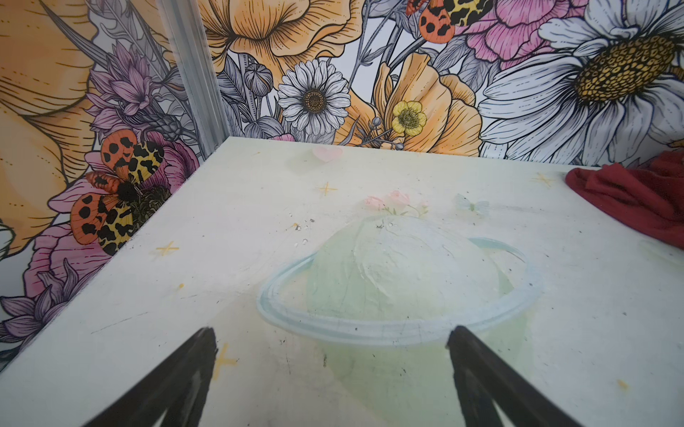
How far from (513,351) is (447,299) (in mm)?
55

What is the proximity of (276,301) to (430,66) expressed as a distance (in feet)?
1.241

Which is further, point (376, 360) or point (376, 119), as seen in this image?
point (376, 119)

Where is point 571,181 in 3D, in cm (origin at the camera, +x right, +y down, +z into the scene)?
(34.3, -3.2, 34.5)

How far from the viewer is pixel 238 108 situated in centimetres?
45.1

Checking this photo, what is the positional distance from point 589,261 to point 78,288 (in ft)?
1.821

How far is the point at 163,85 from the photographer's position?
0.354 meters

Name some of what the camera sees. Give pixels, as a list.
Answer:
- red cloth (637, 199)

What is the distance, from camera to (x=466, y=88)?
37.9cm

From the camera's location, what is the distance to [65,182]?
245 millimetres

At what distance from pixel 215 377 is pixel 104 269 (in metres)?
0.165

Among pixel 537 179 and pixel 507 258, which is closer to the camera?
pixel 507 258

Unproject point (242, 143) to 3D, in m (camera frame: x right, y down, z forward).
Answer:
(-0.161, -0.103, 0.426)

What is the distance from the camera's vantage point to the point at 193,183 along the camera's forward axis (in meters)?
0.338

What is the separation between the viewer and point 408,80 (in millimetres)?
385

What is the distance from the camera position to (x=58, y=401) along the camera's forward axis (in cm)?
16.1

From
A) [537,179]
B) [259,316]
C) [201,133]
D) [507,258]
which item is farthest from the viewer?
[201,133]

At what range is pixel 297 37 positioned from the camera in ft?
1.219
